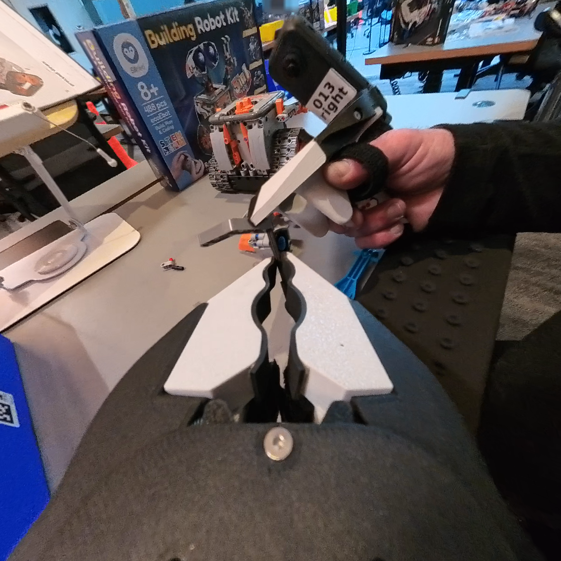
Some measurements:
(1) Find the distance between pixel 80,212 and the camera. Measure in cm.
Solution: 49.2cm
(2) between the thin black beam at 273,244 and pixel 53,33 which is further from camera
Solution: pixel 53,33
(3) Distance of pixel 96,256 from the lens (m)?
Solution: 0.363m
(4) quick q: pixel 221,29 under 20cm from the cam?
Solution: no
